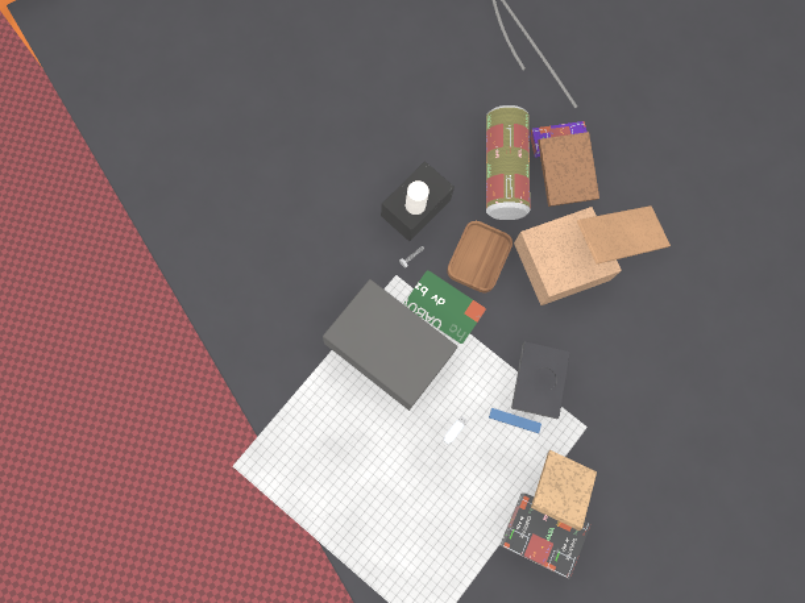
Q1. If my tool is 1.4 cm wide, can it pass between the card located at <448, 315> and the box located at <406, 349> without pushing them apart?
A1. no

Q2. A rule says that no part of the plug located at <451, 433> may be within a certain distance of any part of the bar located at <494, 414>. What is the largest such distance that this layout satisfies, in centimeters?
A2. roughly 2.6 cm

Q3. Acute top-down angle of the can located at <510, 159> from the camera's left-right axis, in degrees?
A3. roughly 88 deg

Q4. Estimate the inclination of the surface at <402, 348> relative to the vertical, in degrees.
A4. roughly 90 deg

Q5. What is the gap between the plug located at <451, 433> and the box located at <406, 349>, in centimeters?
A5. roughly 5.0 cm

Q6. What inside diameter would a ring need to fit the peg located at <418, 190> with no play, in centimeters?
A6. roughly 2.4 cm

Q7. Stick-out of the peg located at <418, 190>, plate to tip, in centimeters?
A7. roughly 4.6 cm

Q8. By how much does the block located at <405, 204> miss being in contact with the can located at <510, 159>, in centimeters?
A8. roughly 4.1 cm

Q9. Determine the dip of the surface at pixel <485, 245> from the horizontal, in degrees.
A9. roughly 0 deg

